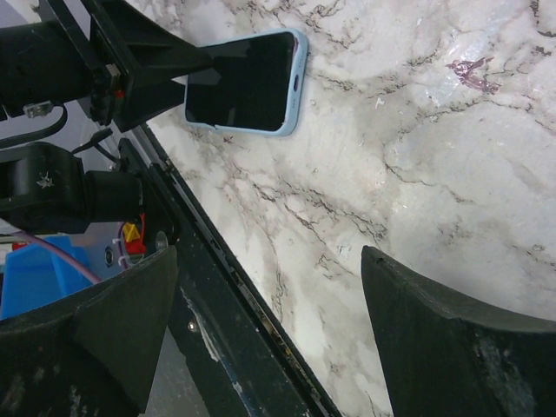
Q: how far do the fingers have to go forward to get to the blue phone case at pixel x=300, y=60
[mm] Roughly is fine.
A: about 153 mm
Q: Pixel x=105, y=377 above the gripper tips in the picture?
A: no
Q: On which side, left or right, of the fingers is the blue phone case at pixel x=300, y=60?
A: right
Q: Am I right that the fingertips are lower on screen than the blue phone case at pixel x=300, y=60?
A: yes
